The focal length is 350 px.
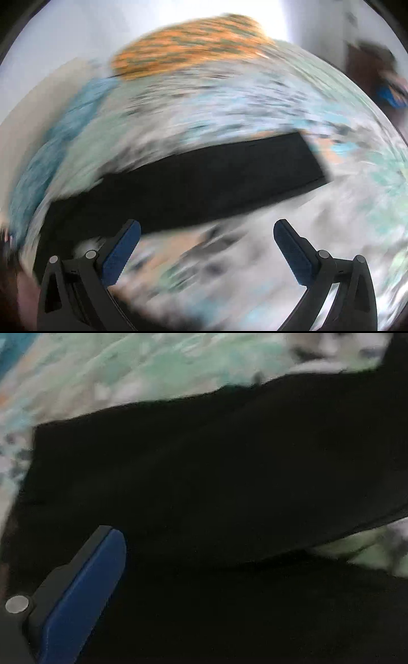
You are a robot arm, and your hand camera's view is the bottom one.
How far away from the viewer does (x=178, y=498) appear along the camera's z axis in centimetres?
29.7

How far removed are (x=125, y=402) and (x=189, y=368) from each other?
0.086m

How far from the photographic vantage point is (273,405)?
0.315 m

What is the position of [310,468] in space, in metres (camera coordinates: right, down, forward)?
(0.086, -0.024, 0.273)

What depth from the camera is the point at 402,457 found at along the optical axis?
238mm

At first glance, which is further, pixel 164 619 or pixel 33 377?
pixel 33 377

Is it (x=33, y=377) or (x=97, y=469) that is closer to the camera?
(x=97, y=469)

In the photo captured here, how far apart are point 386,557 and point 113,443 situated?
0.914 feet

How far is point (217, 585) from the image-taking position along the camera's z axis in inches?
10.45

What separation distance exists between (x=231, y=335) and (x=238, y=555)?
0.896ft

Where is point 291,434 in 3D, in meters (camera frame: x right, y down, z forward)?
(0.076, -0.056, 0.294)

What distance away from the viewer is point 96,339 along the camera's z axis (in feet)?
1.508

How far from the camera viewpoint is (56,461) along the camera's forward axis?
1.190 feet

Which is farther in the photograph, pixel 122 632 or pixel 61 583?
pixel 122 632

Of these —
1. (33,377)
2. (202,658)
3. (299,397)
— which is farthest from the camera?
(33,377)

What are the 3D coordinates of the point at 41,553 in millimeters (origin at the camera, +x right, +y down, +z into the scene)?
(-161, 59, 318)

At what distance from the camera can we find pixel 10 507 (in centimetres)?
37.7

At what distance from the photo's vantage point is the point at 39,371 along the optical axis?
18.41 inches

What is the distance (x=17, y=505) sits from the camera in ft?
1.175

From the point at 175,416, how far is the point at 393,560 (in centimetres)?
24.4

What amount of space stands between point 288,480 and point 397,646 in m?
0.158

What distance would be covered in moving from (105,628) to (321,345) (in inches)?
14.48

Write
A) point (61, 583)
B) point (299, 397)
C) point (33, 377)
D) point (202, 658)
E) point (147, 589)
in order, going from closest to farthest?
1. point (61, 583)
2. point (202, 658)
3. point (147, 589)
4. point (299, 397)
5. point (33, 377)
